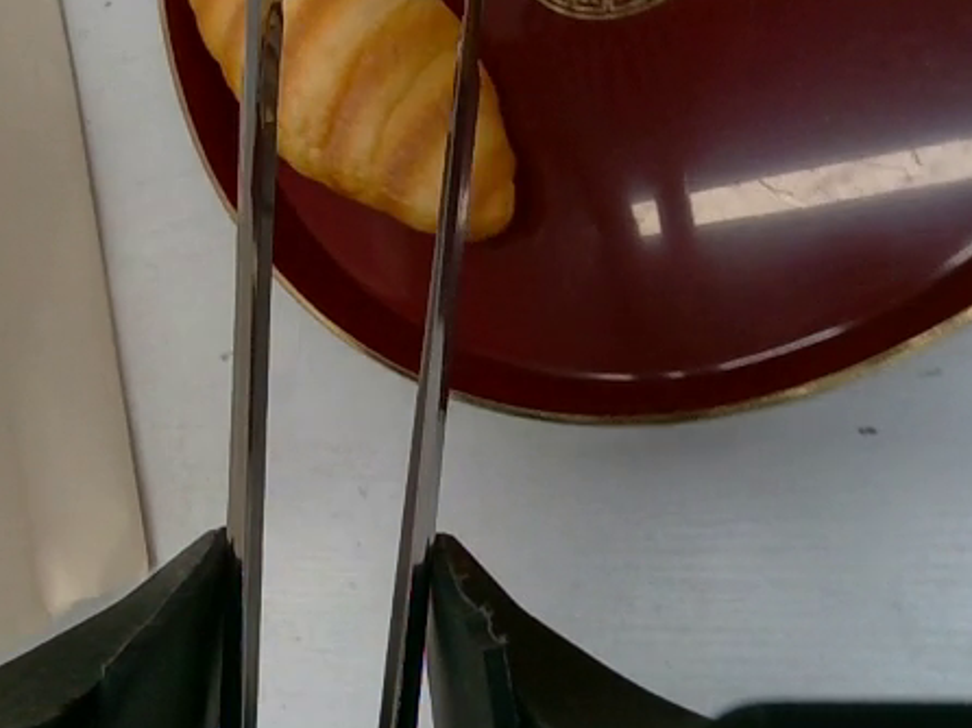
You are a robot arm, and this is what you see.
For a robot that picked up the dark red plate at pixel (785,153), which way would it carry it to reach the ridged golden croissant at pixel (369,27), left or right in the frame? Left.
As seen in the frame, should the dark red plate at pixel (785,153) be carried up or down to reach the ridged golden croissant at pixel (369,27)? Up.
